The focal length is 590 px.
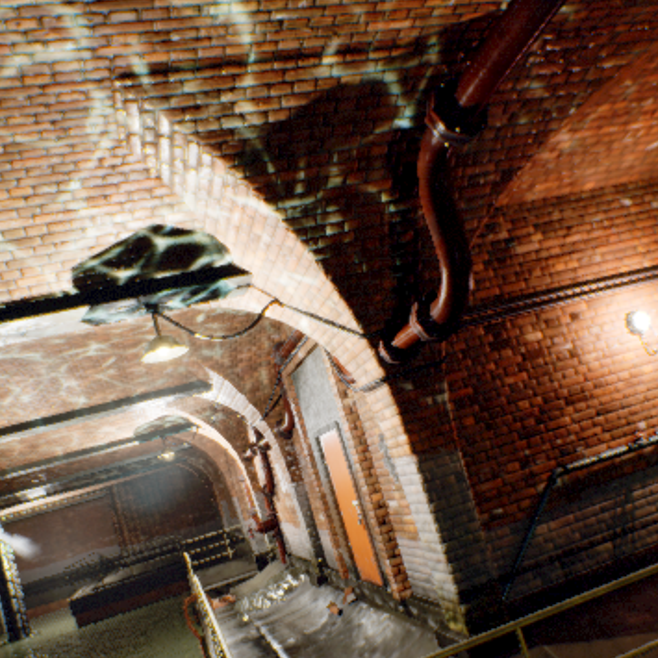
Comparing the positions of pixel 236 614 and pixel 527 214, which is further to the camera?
pixel 236 614

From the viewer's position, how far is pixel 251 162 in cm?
429

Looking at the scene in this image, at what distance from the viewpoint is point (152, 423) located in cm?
1407

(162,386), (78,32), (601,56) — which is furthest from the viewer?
(162,386)

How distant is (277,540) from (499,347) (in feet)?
30.0

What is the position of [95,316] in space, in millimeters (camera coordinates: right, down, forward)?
(-2146, -88, 5437)

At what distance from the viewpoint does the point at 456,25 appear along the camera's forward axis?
13.3ft

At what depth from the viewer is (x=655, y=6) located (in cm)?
457

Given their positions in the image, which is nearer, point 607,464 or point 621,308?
point 607,464

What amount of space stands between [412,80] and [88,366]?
6.17m

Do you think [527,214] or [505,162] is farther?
[527,214]

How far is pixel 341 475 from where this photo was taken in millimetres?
7818

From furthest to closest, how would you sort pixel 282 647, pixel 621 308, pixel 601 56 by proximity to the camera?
pixel 282 647
pixel 621 308
pixel 601 56

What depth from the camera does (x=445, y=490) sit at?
5.22 meters

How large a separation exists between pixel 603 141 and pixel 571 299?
1496mm

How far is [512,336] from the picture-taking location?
6103 millimetres

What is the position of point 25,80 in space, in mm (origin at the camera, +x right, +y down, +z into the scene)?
(-1612, -1280, 3312)

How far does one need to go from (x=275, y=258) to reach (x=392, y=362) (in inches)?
53.1

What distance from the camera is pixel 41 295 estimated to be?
16.6 ft

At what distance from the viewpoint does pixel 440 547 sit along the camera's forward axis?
509cm

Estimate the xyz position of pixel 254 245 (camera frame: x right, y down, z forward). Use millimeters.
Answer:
(-636, -666, 5170)

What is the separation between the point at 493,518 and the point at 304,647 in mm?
3650

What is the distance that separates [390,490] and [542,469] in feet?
5.34
